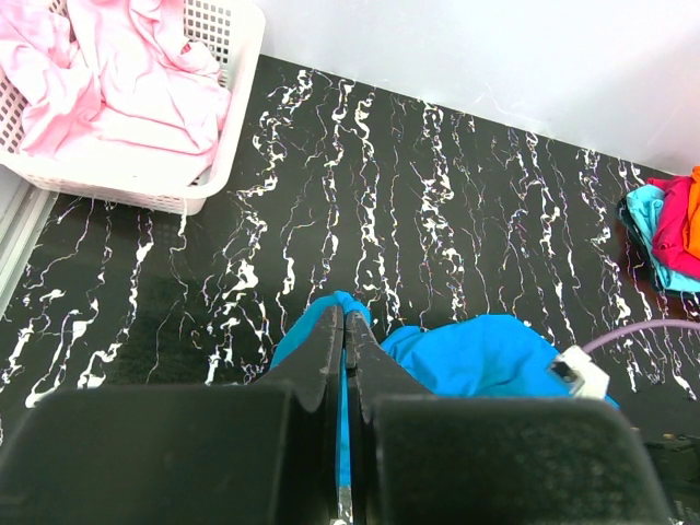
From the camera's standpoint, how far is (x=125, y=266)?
493mm

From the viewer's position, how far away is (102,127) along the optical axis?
54.3cm

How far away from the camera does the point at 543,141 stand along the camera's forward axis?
0.834 meters

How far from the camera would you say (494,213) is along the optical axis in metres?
0.707

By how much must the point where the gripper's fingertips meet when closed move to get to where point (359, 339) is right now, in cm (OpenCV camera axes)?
(0.4, 0.0, -3.7)

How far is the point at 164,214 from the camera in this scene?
0.535 metres

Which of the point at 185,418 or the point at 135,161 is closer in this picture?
the point at 185,418

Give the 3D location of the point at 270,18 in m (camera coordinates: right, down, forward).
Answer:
(-0.125, -0.385, 0.655)

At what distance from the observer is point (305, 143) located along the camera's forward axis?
0.654 meters

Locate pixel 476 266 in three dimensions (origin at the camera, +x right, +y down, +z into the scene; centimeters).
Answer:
(18.9, 0.0, 64.6)

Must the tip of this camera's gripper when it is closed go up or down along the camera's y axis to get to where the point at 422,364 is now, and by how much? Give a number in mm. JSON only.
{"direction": "down", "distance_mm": 97}

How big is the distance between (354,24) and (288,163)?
24.6 centimetres

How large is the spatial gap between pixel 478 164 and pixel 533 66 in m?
0.180

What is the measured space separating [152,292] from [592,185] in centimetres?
79.2

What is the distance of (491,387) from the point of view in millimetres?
542

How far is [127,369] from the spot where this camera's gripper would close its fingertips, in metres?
0.389

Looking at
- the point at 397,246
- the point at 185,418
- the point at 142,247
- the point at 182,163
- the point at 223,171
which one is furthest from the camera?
the point at 397,246

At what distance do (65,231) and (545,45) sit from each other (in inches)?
28.94

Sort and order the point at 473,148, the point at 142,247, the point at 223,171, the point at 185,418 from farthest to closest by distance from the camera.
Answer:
1. the point at 473,148
2. the point at 142,247
3. the point at 223,171
4. the point at 185,418

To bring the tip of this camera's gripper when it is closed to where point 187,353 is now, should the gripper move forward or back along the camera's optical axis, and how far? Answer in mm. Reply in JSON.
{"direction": "forward", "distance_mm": 322}

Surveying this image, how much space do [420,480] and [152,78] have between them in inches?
26.78

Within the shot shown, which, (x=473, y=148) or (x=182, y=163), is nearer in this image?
(x=182, y=163)

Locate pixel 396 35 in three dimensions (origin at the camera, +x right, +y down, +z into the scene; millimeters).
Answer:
(71, -366, 670)

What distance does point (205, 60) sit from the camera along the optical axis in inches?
23.92

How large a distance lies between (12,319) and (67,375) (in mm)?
83

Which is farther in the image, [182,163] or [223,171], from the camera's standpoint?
[182,163]

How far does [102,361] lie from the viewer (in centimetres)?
44.3
